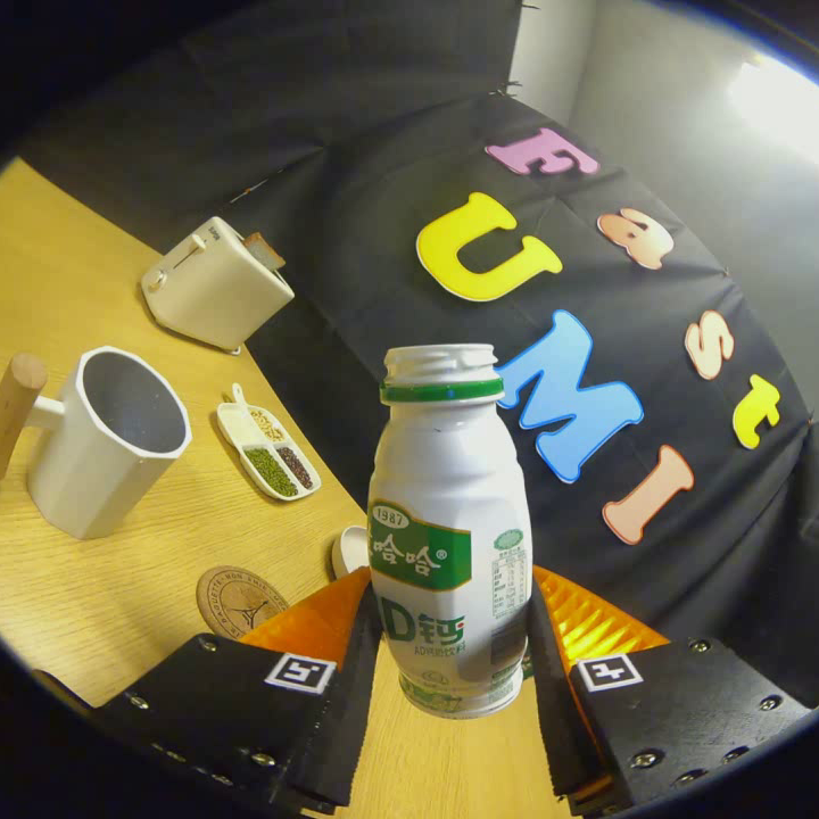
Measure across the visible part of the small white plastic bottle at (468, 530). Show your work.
Actual span ≈ 4.8 cm
Edges: (368, 534), (531, 529)
Span in pixels = √((531 − 368)² + (534 − 529)²) = 163 px
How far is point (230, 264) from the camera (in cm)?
51.9
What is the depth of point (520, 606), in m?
0.11
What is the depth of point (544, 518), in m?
0.84
